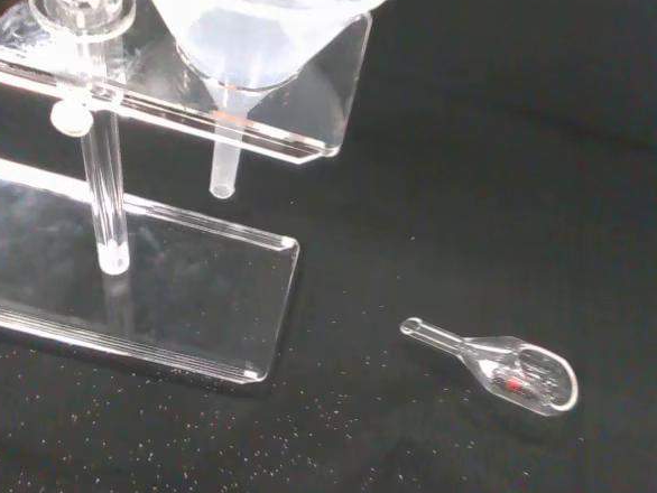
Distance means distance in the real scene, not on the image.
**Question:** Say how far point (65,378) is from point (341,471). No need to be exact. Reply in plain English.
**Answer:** I get 15 cm.

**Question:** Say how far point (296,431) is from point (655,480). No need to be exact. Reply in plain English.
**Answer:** I get 21 cm.

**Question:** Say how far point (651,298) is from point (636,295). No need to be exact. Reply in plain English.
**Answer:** I get 1 cm.

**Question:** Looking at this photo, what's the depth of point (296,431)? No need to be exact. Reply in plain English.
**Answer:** Maybe 37 cm.

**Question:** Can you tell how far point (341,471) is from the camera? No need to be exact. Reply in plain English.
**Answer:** I'd say 36 cm.

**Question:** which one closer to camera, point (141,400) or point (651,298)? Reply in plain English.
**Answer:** It looks like point (141,400) is nearer.

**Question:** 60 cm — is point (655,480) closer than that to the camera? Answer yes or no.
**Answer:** Yes

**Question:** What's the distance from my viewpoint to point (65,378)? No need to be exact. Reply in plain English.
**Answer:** About 36 cm from the camera.

